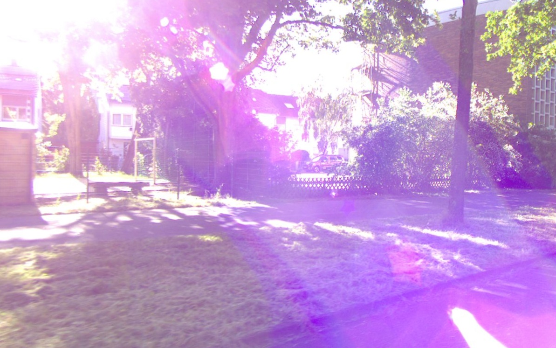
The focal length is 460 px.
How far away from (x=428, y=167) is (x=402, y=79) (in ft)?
42.8

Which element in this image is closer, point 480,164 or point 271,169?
point 271,169

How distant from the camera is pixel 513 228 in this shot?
909 centimetres

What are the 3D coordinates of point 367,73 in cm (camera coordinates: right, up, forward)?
(698, 753, 3541)

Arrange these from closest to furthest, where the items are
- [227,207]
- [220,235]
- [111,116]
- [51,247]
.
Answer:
[51,247] < [220,235] < [227,207] < [111,116]

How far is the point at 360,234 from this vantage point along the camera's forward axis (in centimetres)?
819

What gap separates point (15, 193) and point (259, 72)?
1001cm

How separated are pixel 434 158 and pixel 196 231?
45.9ft

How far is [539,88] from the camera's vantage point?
25556 millimetres

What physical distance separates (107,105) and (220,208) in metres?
40.0

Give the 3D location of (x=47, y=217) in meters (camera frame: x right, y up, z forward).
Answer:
(-4.70, -0.84, 9.84)

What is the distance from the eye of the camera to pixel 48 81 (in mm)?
28972

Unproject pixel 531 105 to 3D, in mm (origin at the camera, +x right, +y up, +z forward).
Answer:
(13967, 3614, 24607)

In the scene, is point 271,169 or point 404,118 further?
point 404,118

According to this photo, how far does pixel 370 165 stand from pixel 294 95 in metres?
46.4

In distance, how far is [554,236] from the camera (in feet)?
27.5

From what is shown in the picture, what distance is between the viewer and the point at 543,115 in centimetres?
2575

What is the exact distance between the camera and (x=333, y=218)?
34.3ft

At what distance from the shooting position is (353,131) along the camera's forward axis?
62.8ft

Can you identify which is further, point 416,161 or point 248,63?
point 416,161

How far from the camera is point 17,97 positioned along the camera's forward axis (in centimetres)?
4342

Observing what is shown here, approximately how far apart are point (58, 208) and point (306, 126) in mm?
45843

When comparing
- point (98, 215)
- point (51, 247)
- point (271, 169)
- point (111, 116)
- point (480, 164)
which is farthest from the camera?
point (111, 116)
